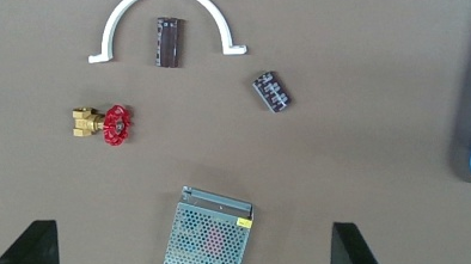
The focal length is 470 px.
Range to the white curved plastic clamp? Roughly is fine. 23 inches
Range to the red-handled brass valve? Roughly is fine. 23 inches
Range to the small dark component located at 265,85? Roughly is fine. 23 inches
Lateral offset, tool tip to the red-handled brass valve? Roughly is fine. Left by 5 inches
Does the white curved plastic clamp lie on the left-hand or right-hand side of the gripper? Right
Is the white curved plastic clamp higher or lower than the gripper's aim point in the wrist camera, and by what distance? Roughly is fine. Up by 2 inches
